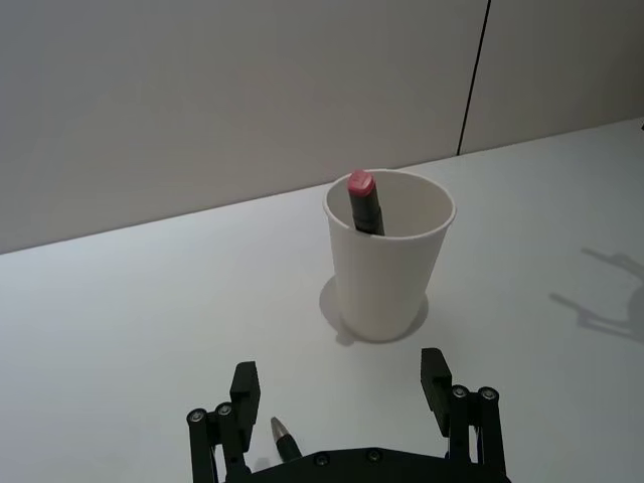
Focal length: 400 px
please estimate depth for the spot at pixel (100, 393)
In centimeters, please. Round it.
27cm
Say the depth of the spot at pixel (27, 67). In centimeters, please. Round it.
33cm
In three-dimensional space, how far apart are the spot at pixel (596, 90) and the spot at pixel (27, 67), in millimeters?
761mm
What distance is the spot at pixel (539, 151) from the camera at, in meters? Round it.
0.59m
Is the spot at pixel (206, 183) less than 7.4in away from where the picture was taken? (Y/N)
N
